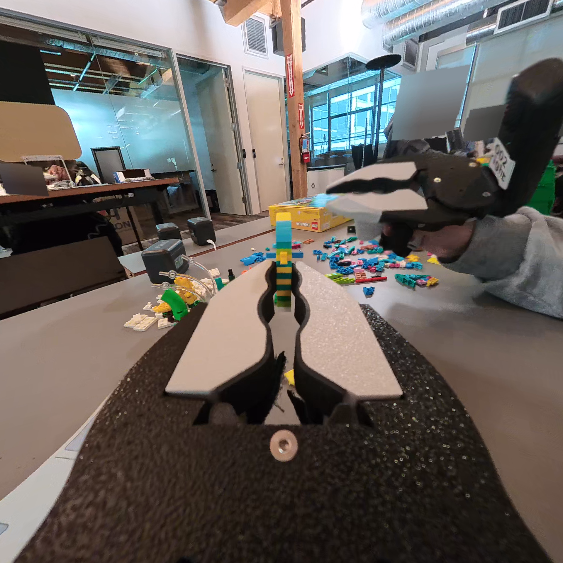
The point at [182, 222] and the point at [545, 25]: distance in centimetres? 740
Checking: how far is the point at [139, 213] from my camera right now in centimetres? 359
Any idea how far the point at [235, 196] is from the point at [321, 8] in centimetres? 333
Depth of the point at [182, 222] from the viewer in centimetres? 409
